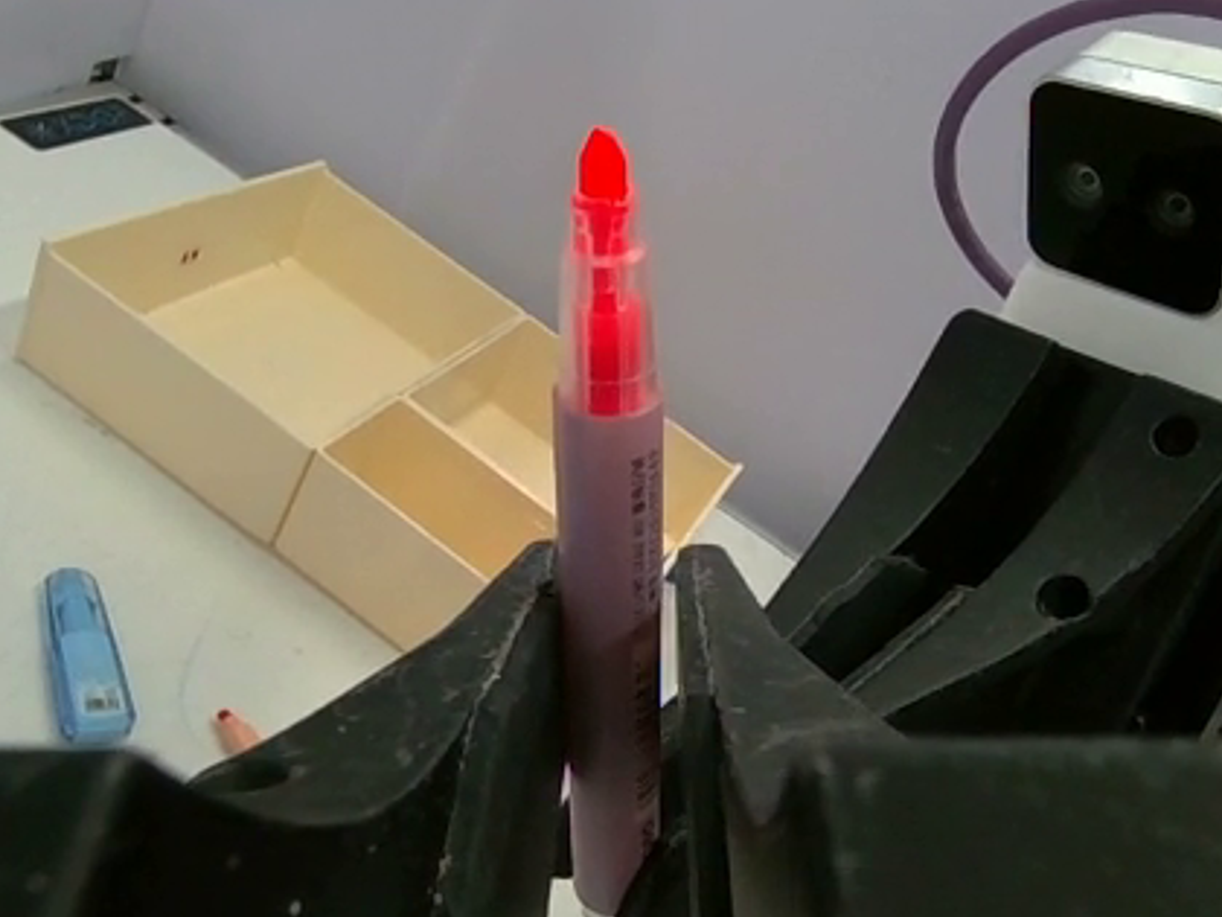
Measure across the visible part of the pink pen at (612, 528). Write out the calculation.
Actual size ≈ 1.0 cm
Endpoints: (557, 528), (659, 528)
Apparent size = 659 - 557 = 102 px
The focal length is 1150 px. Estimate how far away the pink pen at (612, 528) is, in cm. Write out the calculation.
Depth = focal length × actual size / apparent size = 1150 × 1.0 / 102 = 11.3 cm
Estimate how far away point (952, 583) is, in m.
0.197
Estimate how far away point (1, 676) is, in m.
0.449
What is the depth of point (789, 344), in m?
0.808
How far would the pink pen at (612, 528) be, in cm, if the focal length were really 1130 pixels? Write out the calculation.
Depth = focal length × actual size / apparent size = 1130 × 1.0 / 102 = 11.1 cm
